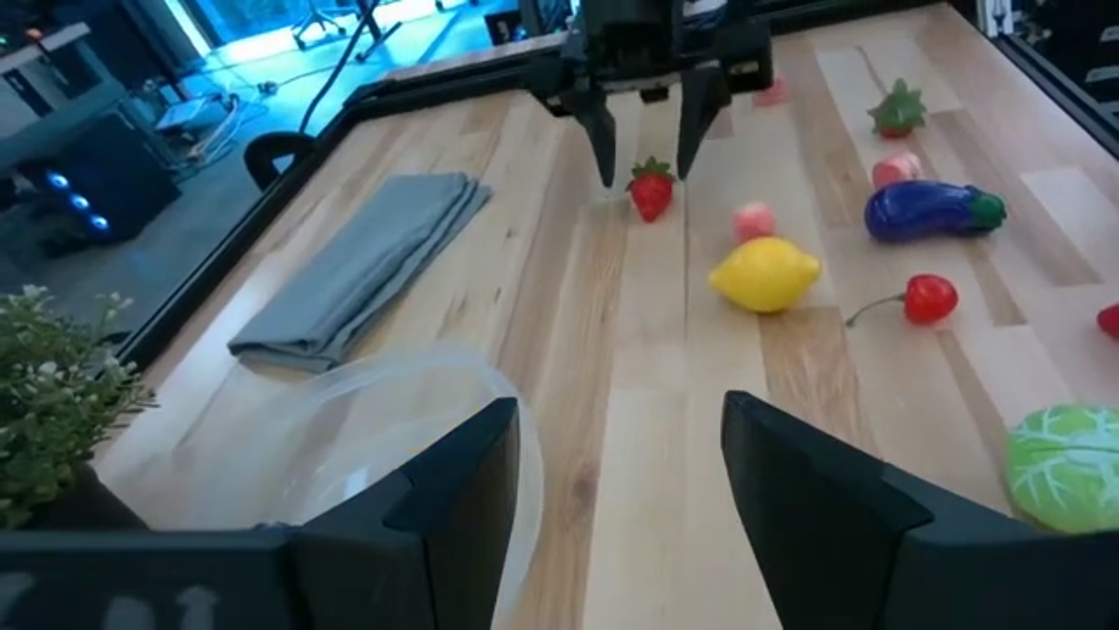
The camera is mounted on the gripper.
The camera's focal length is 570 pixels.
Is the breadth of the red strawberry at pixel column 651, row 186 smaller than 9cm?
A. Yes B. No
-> A
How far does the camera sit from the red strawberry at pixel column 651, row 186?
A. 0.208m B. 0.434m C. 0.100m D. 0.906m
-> B
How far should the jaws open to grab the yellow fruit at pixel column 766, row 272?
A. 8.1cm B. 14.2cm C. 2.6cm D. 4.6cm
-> D
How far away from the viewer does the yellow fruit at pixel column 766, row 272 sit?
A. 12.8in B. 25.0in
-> A
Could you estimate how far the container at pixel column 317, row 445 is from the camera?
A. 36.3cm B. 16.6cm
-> A
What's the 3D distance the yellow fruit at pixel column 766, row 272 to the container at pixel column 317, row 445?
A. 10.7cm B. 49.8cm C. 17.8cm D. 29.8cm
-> D
